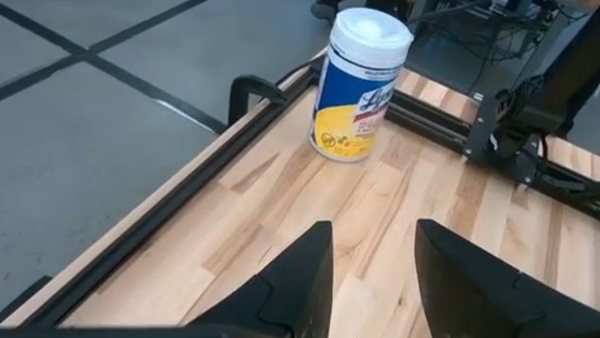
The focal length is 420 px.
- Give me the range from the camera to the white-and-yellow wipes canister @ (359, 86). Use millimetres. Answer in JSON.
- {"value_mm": 563}
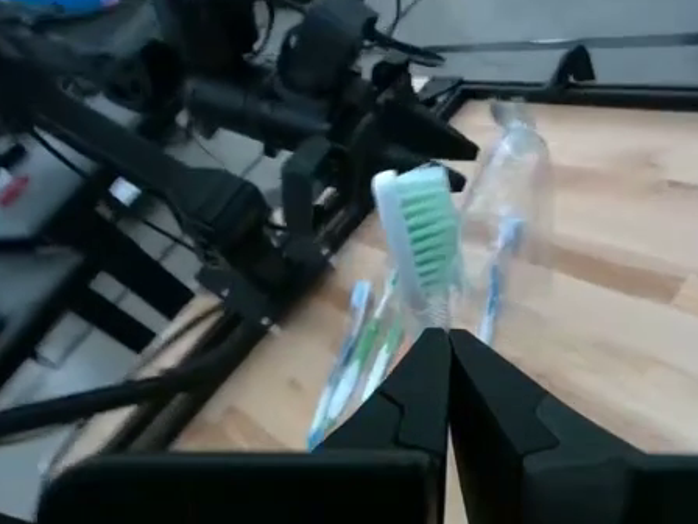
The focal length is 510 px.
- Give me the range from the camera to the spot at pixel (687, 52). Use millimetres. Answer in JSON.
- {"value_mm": 1801}
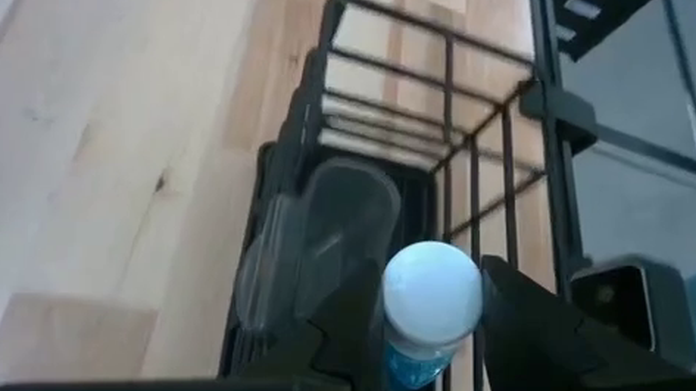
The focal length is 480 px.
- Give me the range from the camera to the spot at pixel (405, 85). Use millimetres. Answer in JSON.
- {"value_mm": 263}
